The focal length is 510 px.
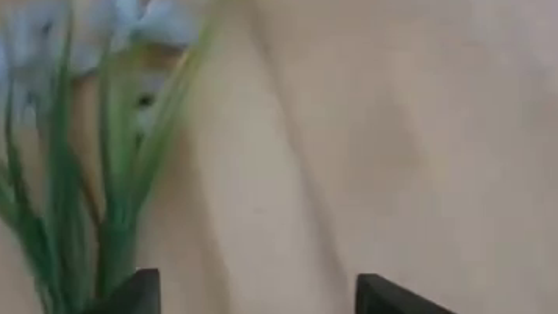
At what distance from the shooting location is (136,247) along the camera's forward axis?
208 mm

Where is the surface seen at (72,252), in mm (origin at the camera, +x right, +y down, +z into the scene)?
(-87, 40, 200)

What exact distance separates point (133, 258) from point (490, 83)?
0.564 ft

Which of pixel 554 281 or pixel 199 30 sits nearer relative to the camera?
pixel 554 281

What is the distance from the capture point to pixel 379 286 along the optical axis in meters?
0.097

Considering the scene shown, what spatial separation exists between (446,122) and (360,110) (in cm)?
3.6

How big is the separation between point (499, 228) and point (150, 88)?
0.526ft

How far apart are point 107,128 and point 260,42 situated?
3.22 inches

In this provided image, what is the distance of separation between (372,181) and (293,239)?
0.137ft

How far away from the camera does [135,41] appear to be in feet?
0.764

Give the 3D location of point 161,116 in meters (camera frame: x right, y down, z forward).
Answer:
(-0.053, -0.018, 0.225)

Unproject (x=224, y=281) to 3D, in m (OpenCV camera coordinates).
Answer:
(-0.023, 0.052, 0.204)

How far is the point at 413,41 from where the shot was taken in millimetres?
242

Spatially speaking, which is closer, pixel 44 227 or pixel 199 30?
pixel 44 227

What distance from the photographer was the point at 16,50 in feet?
0.775

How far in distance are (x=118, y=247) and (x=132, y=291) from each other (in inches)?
4.90

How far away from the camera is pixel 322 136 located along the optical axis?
0.226 m

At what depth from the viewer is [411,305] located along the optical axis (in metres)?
0.088

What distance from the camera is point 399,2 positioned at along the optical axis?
249 millimetres

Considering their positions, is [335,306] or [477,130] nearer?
[335,306]

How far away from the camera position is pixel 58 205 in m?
0.205
